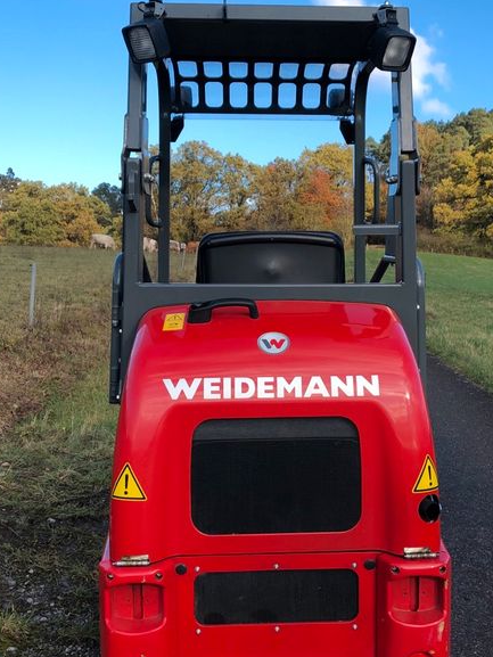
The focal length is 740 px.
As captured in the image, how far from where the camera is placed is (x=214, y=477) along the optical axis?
250 centimetres

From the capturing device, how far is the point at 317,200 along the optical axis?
13.7ft

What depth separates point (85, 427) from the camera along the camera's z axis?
6454mm

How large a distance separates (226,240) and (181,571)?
1748mm

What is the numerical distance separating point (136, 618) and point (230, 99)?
2764mm

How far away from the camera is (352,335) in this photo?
8.43 feet

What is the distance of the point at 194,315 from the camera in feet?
8.84

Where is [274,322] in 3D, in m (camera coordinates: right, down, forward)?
(0.10, -0.02, 2.64)

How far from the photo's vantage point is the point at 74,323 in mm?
12775

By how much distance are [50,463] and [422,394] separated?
383 cm

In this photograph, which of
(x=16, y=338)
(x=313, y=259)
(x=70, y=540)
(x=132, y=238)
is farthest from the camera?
(x=16, y=338)

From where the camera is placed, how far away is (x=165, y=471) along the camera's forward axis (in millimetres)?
2441

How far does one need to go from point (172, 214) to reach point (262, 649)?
97.7 inches

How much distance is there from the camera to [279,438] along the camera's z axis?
2.51 meters

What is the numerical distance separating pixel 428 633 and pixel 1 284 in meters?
20.1

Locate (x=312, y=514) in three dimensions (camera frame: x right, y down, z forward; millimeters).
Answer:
(229, 641, 2524)

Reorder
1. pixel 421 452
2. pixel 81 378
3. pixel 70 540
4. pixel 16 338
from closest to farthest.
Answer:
pixel 421 452, pixel 70 540, pixel 81 378, pixel 16 338

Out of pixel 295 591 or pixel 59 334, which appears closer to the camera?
pixel 295 591

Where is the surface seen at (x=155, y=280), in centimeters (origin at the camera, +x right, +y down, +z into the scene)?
(-47, -25, 382)

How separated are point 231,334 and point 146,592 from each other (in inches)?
35.7

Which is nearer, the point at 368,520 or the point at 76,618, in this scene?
the point at 368,520

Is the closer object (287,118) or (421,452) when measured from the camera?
(421,452)

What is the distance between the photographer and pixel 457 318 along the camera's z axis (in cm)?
1887
